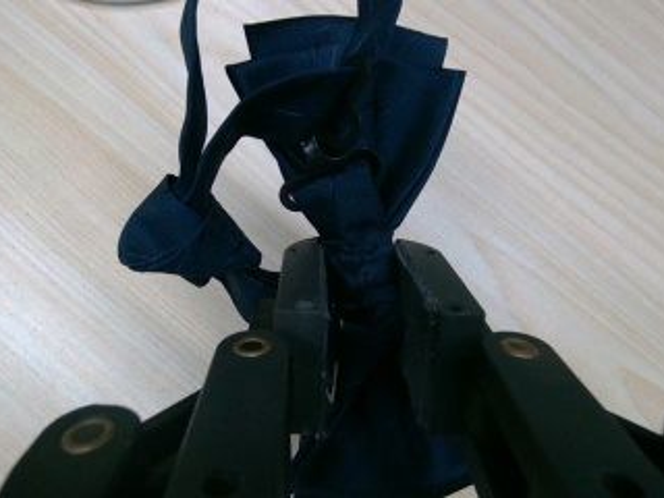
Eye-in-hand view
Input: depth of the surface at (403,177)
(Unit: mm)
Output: 99 mm
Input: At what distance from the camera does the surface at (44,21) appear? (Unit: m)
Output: 0.19 m
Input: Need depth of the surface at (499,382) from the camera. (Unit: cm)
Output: 7 cm
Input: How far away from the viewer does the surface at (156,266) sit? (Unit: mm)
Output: 95 mm
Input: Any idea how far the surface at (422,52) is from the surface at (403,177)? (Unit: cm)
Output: 3 cm
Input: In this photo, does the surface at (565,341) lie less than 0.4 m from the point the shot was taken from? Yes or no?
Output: yes
